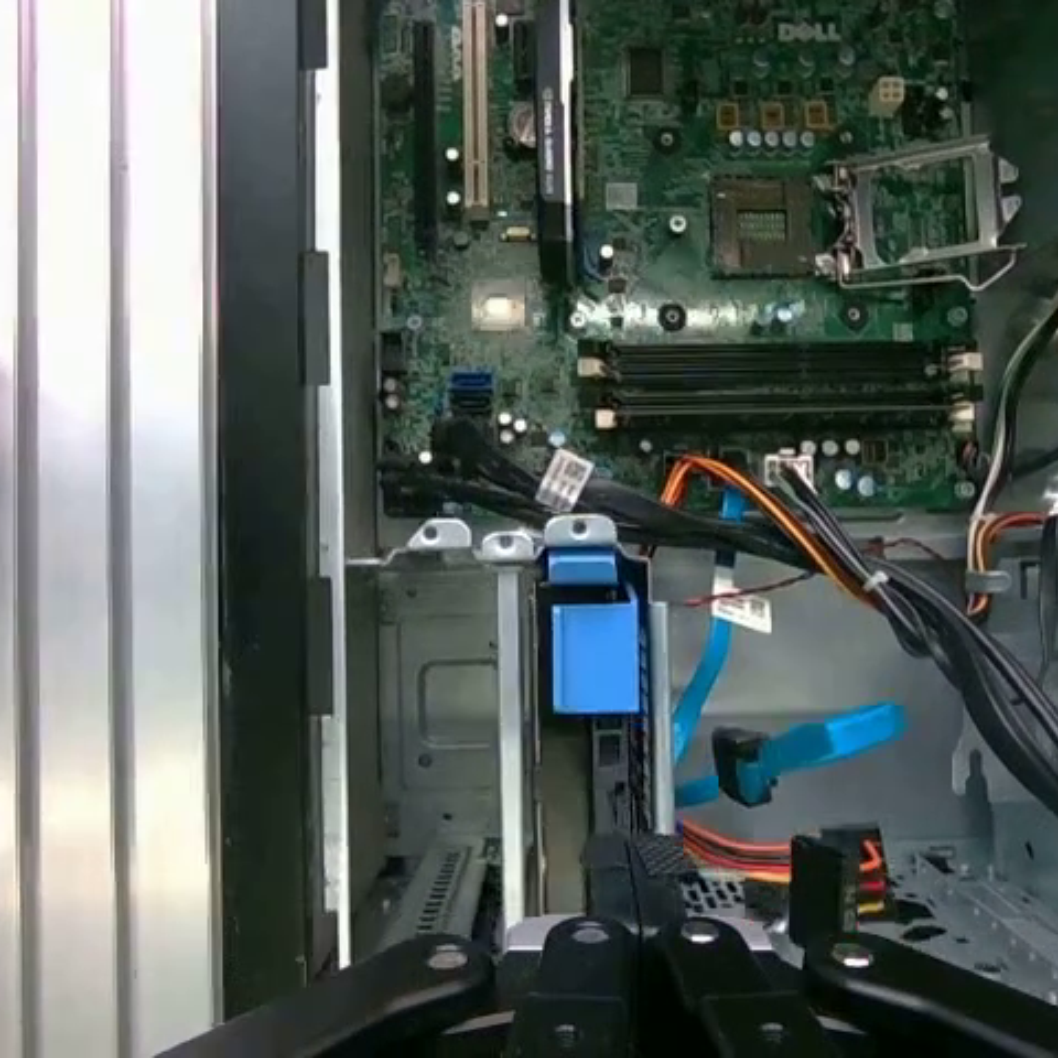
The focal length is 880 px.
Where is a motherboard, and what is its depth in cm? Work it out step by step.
Location: (657, 252)
Endpoints: (380, 255), (951, 255)
Span in the image = 951 - 380 = 571 px
Actual span: about 22.6 cm
Distance from the camera = focal length * actual span / span in the image = 880 * 22.6 / 571 = 34.8 cm
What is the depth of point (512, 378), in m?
0.35
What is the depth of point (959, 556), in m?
0.36
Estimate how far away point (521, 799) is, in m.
0.21
